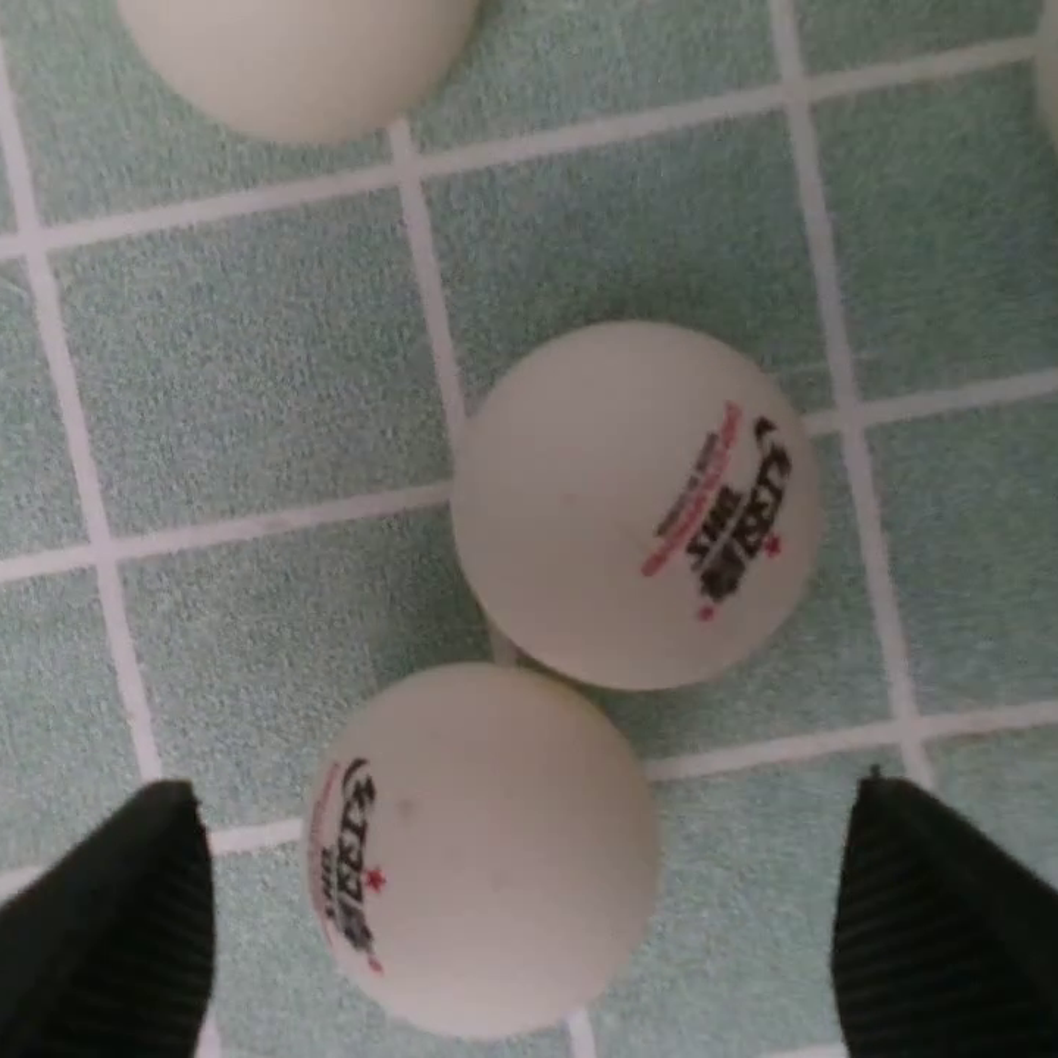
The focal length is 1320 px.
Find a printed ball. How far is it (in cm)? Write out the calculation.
Pixel: (481, 853)
Endpoints: (307, 852), (659, 852)
Size in the image = 659 - 307 = 352 px
Physical size ≈ 3.7 cm
Depth = focal length · physical size / size in the image = 1320 · 3.7 / 352 = 13.9 cm
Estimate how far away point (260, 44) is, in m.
0.135
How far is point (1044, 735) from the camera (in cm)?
16.3
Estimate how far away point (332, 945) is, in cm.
14.0
